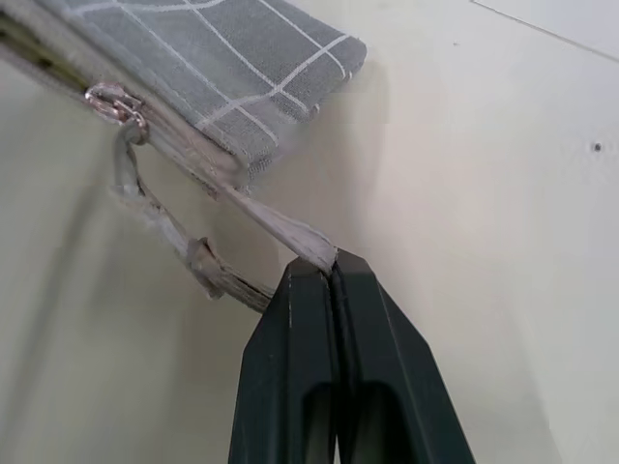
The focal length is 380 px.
**how far away is the spot at (352,364) from the camera in this shot
[inches]**
2.4

**Now determine: the spot at (92,267) or the spot at (91,72), which is farther from the camera?**
spot at (92,267)

**Tell which is farther away: the spot at (582,156) or the spot at (208,89).**
spot at (582,156)

**what depth is the spot at (77,328) at
[inches]**
4.4

**What's the camera depth reading for the spot at (39,357)? [inches]**
4.3

**The spot at (92,267) to the spot at (39,357), how far? [inches]**
1.2

